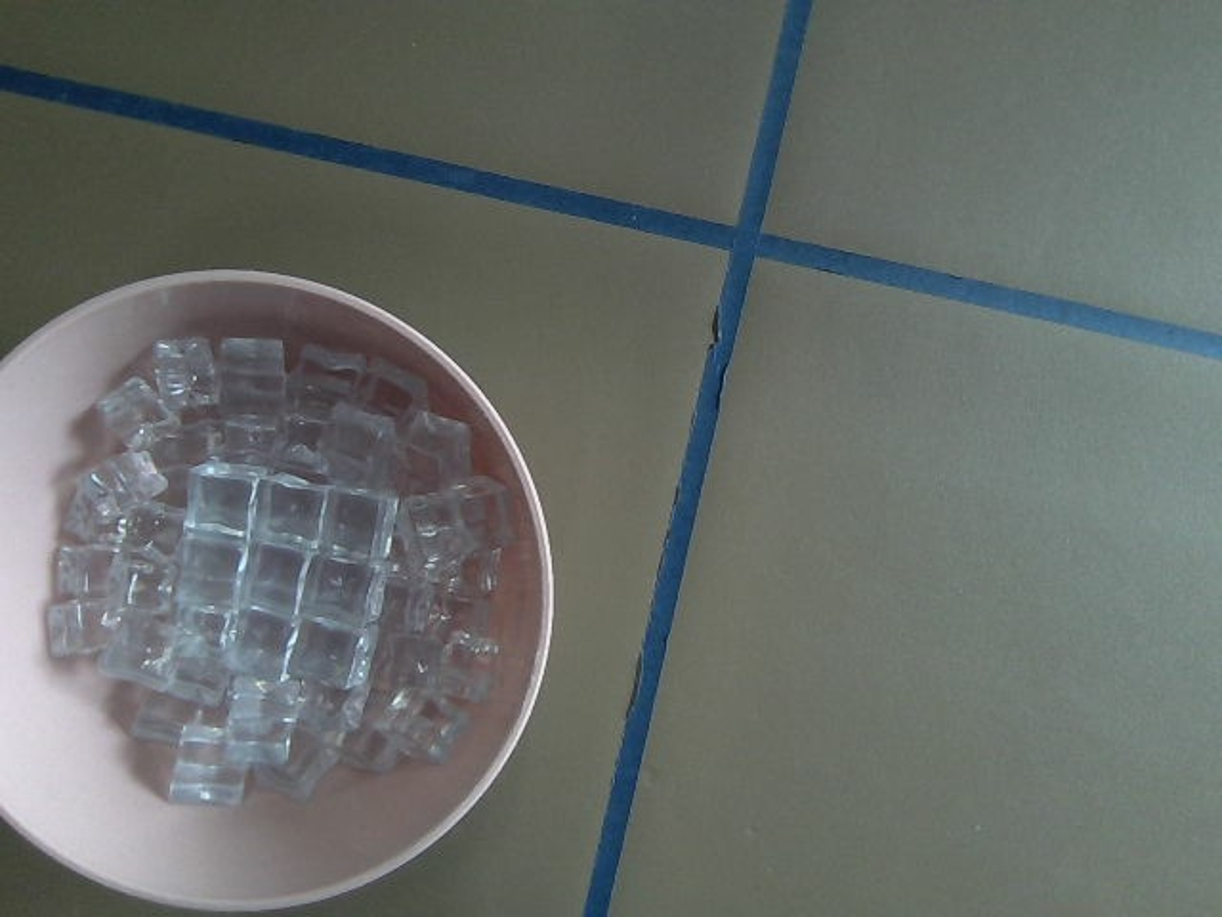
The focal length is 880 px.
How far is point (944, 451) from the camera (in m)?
0.375
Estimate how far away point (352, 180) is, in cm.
36.8
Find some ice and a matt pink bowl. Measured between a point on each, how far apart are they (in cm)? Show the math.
Ice: at (134, 411), depth ≈ 31.9 cm
Matt pink bowl: at (79, 788), depth ≈ 30.5 cm
Gap in the image plane ≈ 13.2 cm
Depth gap = 31.9 - 30.5 = 1.4 cm
Total distance = sqrt(gap in the image plane^2 + depth gap^2) = sqrt(13.2^2 + 1.4^2) = 13.3 cm
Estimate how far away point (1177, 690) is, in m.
0.379
